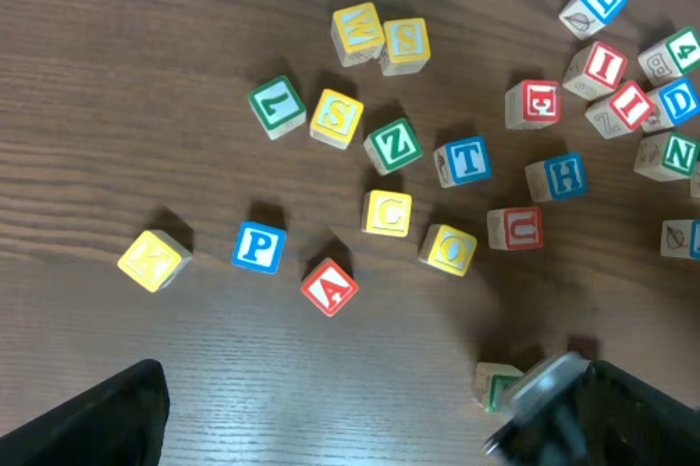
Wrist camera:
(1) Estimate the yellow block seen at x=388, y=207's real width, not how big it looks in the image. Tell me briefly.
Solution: I'd estimate 33 mm.
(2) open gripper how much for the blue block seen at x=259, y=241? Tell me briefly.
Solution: Roughly 31 mm.
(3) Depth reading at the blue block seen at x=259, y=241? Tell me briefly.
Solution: That's 307 mm.
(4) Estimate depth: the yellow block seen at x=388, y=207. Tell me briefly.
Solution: The depth is 319 mm.
